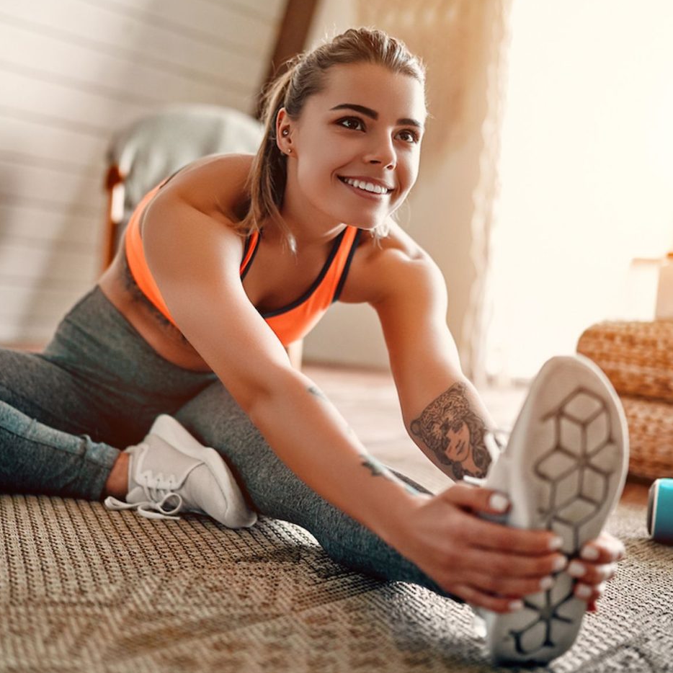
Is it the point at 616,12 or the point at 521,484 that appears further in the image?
the point at 616,12

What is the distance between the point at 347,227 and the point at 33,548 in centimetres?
61

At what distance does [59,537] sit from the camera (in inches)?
38.6

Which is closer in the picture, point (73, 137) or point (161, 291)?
point (161, 291)

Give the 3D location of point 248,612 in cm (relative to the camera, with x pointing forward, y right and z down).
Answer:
(79, -9, 27)

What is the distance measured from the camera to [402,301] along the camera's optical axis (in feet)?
3.88

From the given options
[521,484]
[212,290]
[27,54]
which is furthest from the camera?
[27,54]

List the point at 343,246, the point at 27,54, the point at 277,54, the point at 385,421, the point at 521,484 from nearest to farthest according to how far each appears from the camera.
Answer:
the point at 521,484 → the point at 343,246 → the point at 385,421 → the point at 27,54 → the point at 277,54

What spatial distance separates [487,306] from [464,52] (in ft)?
3.20

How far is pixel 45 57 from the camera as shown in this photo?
2.75 metres

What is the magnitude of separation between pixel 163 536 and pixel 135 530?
4 centimetres

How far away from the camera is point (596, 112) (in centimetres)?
285

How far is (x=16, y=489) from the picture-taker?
1166mm

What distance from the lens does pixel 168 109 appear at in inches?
109

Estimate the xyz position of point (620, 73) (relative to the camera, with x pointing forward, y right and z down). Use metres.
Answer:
(2.79, 0.99, -0.92)

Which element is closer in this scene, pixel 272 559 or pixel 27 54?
pixel 272 559

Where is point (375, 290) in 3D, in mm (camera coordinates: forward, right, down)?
(1229, 59, -71)

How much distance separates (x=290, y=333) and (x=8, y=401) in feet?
1.47

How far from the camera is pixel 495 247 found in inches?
121

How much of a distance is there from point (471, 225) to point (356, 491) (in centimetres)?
256

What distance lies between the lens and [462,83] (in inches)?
122

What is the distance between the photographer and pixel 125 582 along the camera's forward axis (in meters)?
0.85

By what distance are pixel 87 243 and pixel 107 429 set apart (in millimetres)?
2048
